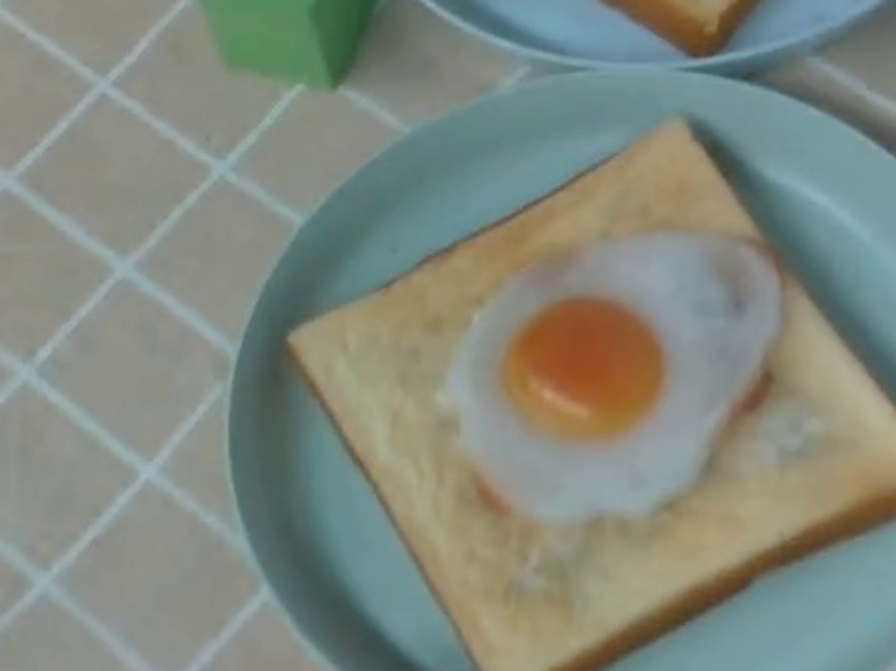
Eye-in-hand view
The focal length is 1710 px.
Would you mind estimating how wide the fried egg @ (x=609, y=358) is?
Roughly 7.5 centimeters.
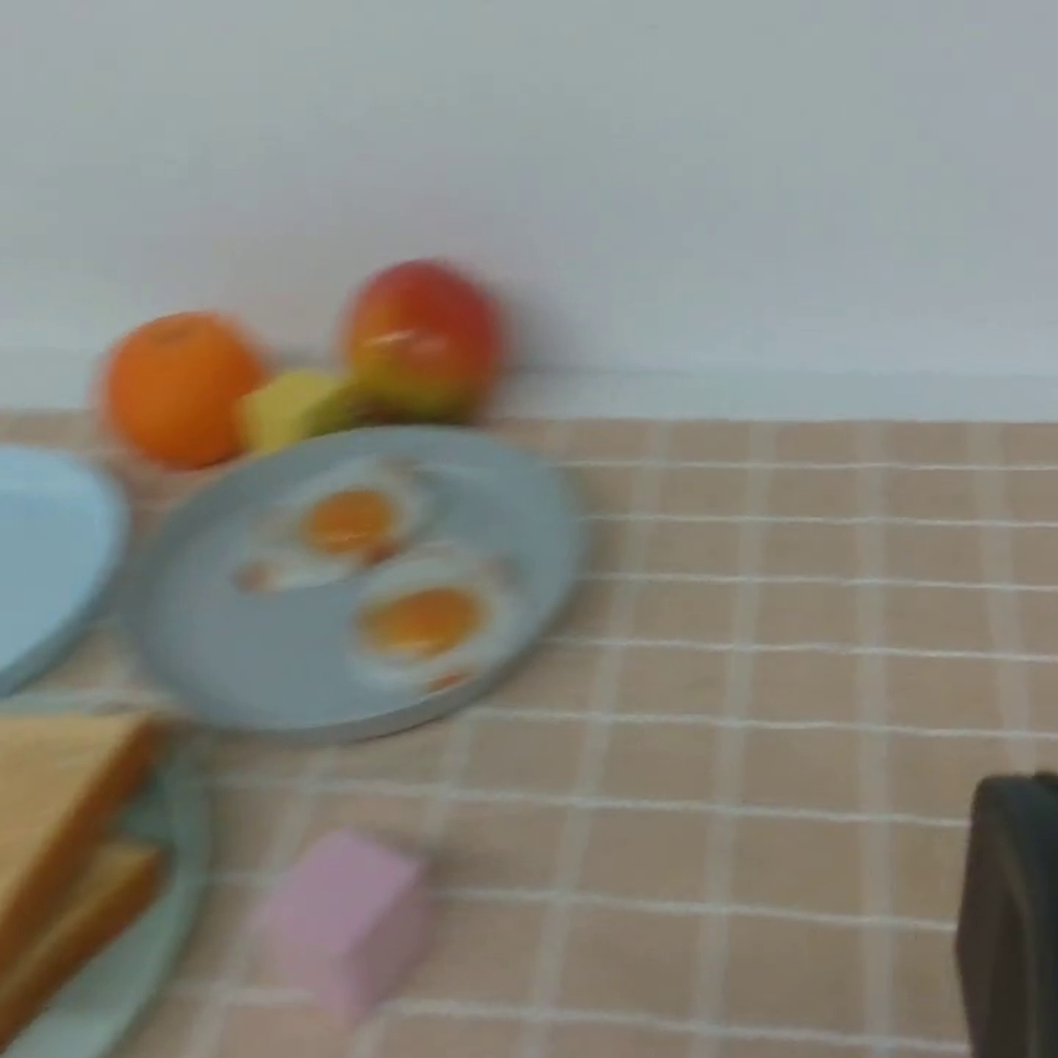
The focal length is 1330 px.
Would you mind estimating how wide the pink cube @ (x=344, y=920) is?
Roughly 4.7 centimeters.
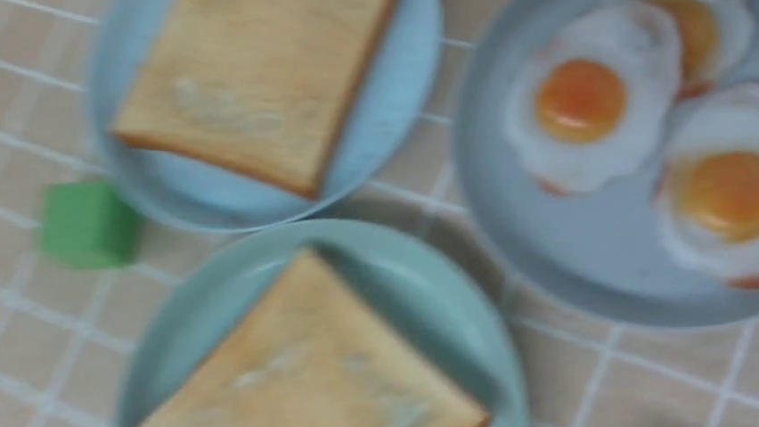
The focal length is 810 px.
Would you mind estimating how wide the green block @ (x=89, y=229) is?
Roughly 4.9 centimeters.
